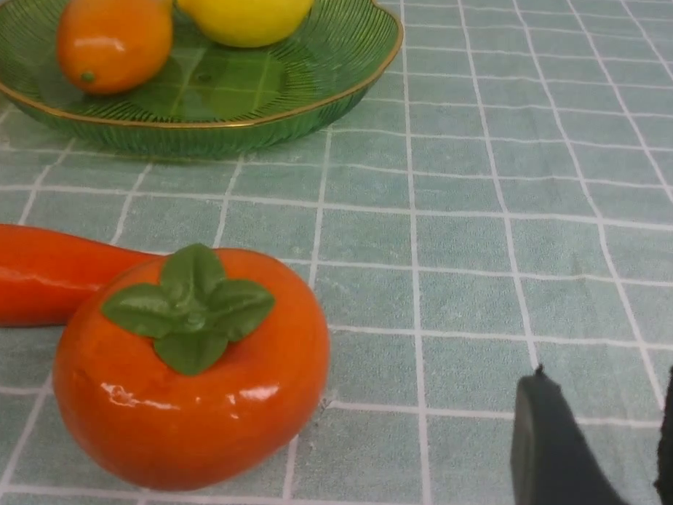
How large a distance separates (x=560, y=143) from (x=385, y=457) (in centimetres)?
24.3

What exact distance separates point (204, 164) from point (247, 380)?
0.196 m

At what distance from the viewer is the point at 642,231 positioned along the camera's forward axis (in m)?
0.339

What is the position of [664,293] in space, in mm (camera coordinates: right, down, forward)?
(154, 19, 307)

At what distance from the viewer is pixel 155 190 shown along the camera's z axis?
0.349m

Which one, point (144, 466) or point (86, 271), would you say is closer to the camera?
point (144, 466)

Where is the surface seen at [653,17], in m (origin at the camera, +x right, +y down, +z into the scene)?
(0.261, -0.193, 0.542)

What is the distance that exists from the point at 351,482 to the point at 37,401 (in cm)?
12.3

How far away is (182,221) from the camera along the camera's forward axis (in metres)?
0.332

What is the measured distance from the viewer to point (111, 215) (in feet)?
1.092

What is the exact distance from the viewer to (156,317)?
0.206m

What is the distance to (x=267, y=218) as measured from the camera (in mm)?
336

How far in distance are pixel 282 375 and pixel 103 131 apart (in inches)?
7.73

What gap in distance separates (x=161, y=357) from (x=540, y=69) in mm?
372

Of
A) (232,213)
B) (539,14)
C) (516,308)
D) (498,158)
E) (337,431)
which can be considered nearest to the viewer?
(337,431)

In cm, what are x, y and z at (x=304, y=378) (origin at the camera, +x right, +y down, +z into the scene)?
(-1.0, 4.0, 20.9)

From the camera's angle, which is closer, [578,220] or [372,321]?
[372,321]

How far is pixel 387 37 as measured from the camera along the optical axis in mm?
421

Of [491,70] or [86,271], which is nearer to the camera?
[86,271]

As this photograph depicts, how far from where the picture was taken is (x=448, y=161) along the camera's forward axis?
381 millimetres

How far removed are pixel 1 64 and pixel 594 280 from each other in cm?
35.0

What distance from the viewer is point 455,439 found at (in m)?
0.247

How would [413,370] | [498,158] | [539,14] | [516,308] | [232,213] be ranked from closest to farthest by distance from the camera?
[413,370]
[516,308]
[232,213]
[498,158]
[539,14]
